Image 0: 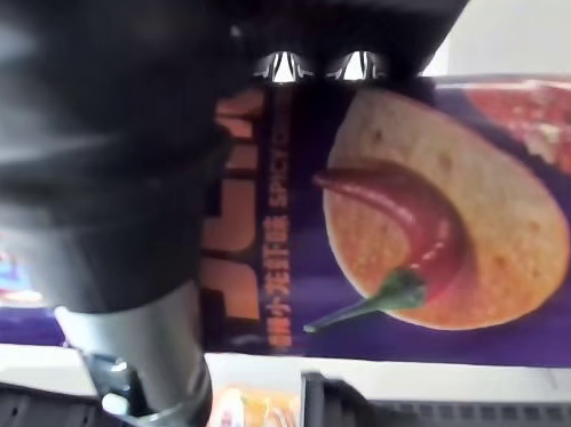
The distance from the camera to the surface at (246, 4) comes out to 6.0cm.
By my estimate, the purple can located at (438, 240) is 7.5cm from the camera.
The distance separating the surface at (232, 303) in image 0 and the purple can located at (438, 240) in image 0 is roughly 4.8cm.
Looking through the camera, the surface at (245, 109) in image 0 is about 7.7cm away.
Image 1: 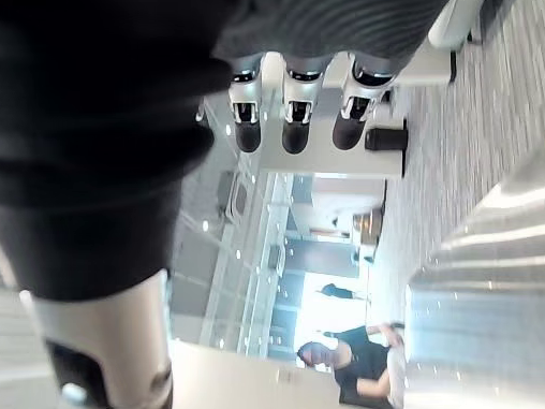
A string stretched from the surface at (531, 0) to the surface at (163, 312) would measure 158.0cm.
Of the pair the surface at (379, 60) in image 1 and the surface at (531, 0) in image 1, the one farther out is the surface at (531, 0) in image 1.
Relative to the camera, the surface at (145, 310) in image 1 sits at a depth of 7.1cm.
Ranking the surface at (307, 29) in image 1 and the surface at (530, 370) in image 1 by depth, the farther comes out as the surface at (530, 370) in image 1.
